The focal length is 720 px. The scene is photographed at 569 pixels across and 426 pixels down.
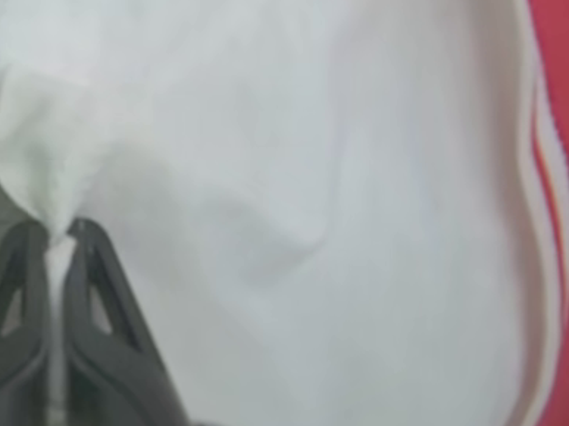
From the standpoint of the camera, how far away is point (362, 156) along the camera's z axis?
0.135m

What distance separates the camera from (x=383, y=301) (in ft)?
0.459

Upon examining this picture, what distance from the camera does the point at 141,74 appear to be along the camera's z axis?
11.1cm

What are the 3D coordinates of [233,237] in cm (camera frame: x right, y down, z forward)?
(-0.8, 0.4, 11.9)

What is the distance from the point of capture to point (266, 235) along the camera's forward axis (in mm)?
122

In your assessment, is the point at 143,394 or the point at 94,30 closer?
the point at 143,394

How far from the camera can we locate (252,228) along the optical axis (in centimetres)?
12.0

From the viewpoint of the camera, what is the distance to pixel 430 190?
0.144m

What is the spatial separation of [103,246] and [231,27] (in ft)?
0.151

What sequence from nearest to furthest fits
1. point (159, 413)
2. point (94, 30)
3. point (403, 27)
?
point (159, 413) < point (94, 30) < point (403, 27)

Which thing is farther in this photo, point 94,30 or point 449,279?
point 449,279

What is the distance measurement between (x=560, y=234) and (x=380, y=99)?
1.84 inches

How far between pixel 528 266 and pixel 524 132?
0.083ft

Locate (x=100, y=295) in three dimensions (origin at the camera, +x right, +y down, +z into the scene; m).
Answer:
(-0.022, 0.010, 0.088)

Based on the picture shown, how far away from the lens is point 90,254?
91 millimetres

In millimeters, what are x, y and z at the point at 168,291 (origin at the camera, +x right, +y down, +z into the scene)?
(-18, 13, 116)

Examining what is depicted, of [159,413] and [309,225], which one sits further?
[309,225]

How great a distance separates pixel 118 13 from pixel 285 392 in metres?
0.071

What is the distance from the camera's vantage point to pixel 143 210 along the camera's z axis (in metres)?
0.111

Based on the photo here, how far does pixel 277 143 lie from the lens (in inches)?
4.87

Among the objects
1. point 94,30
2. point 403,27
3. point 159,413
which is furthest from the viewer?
point 403,27

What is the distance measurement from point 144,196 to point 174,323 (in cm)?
2.2
